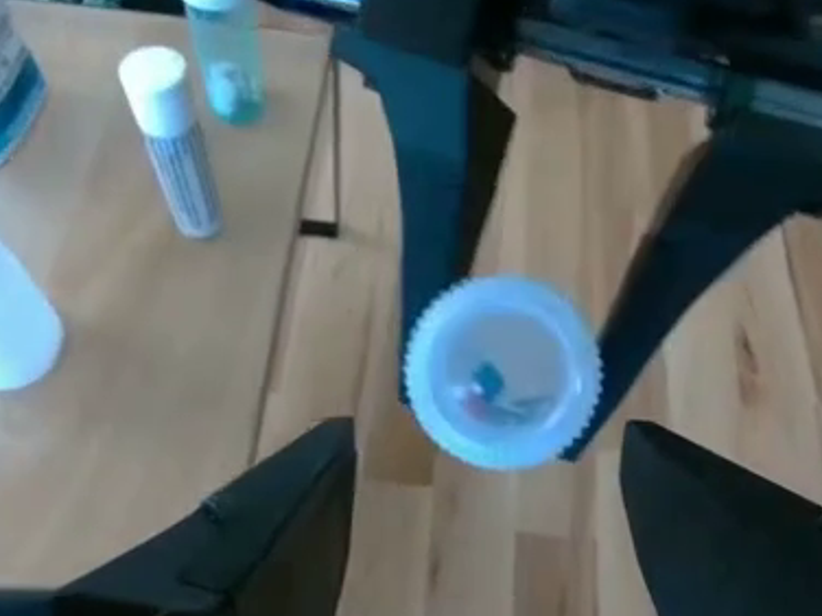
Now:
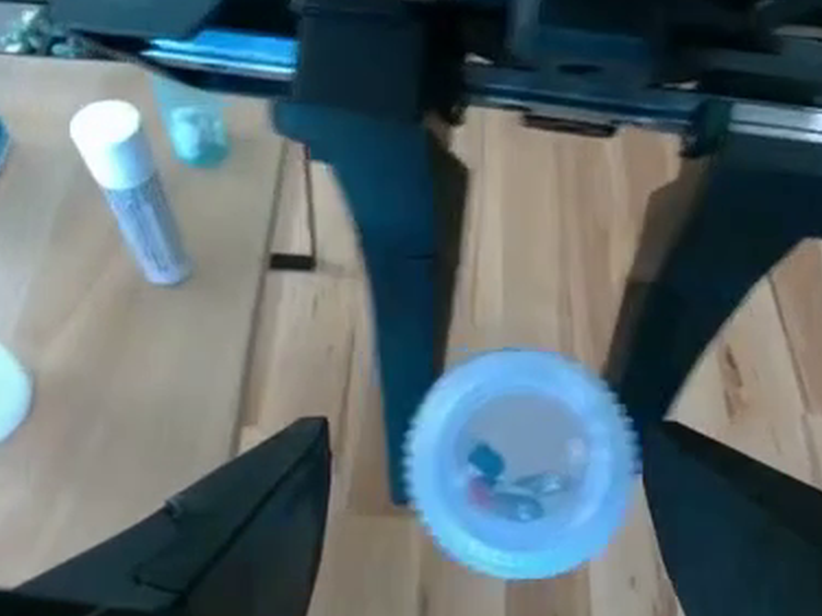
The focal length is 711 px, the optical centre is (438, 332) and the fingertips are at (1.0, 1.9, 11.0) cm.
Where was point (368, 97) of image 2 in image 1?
[423, 36]
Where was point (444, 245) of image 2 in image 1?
[479, 180]
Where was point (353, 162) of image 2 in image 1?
[401, 94]
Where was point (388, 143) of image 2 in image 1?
[435, 80]
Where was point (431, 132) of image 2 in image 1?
[476, 77]
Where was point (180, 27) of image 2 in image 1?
out of view
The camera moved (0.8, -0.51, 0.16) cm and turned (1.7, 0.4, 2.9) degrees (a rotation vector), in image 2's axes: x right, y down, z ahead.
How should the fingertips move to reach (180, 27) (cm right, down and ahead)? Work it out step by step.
Match in image 1: out of view, so can't triangulate
Estimated depth ≈ 12.9 cm
Right of the camera = (x − centre x) × depth ÷ focal length = (180 − 438) × 12.9 ÷ 711 = -4.7 cm
Down from the camera = (y − centre y) × depth ÷ focal length = (27 − 332) × 12.9 ÷ 711 = -5.5 cm
Offset = (right, down, depth) − fingertips = (-4.7, -5.5, 12.9) − (1.0, 1.9, 11.0) = (-5.7, -7.4, 1.9) cm
Between the fingers? no
